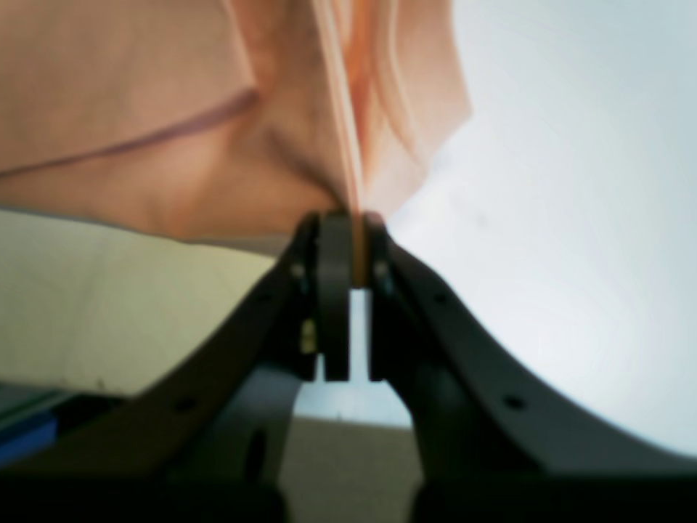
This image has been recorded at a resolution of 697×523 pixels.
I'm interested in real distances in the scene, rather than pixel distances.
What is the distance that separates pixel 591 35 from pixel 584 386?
5.58 inches

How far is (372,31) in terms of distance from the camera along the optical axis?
12.5 centimetres

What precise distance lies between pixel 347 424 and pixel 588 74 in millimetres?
169

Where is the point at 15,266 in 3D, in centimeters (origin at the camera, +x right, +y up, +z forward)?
(-11.8, -0.2, 14.2)

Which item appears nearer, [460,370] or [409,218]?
[460,370]

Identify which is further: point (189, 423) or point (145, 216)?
point (145, 216)

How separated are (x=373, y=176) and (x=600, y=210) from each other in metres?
0.099

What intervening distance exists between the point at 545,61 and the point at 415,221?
84mm

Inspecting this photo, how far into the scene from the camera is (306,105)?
12.4 cm

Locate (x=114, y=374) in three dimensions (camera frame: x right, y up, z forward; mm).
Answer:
(-84, -40, 143)

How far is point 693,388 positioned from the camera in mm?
160

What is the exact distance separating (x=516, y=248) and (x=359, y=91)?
84 millimetres

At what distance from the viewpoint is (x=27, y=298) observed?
142 millimetres

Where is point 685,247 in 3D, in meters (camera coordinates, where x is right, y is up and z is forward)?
(0.139, 0.006, 0.161)

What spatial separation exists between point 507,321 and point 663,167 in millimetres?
92

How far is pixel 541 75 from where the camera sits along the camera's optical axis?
0.517 feet

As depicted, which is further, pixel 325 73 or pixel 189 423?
pixel 325 73

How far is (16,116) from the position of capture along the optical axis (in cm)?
13.0

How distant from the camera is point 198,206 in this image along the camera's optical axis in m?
0.133

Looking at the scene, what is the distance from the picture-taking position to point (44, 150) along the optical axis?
130mm

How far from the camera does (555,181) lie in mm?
157
